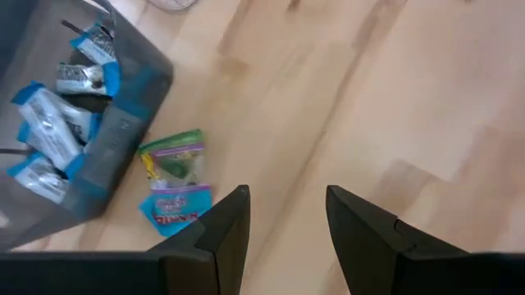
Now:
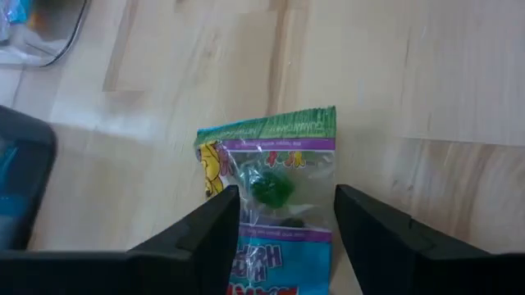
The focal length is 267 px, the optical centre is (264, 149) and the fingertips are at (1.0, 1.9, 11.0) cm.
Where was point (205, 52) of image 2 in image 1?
[298, 58]
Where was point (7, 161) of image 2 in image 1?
[140, 80]
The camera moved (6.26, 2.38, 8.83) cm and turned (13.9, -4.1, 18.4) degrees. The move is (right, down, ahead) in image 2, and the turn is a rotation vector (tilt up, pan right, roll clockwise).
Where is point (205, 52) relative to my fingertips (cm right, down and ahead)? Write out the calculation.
Same point in image 1: (298, 58)
Lens distortion: small
Corrected for the turn = (298, 58) rotated by (-13.9, 4.1, -18.4) degrees = (296, 116)
Shift in x = 296 - 205 = 91 px
Pixels from centre = 296 - 264 = 32 px
Depth = (focal length * move right - pixels from centre * move ahead) / shift = (267 * 6.26 - 32 * 8.83) / 91 = (1671.42 - 282.56) / 91 = 1388.86 / 91 = 15.3 cm
Right of the camera = (x - centre x) * depth / focal length = (205 - 264) * 15.3 / 267 = -3.4 cm
Down from the camera = (y - centre y) * depth / focal length = (52 - 149) * 15.3 / 267 = -5.6 cm
From the fingertips = (right, down, depth) - fingertips = (-3.4, -5.6, 15.3) - (1.0, 1.9, 11.0) = (-4.4, -7.5, 4.3) cm
Would closing now pinch that exact spot? no
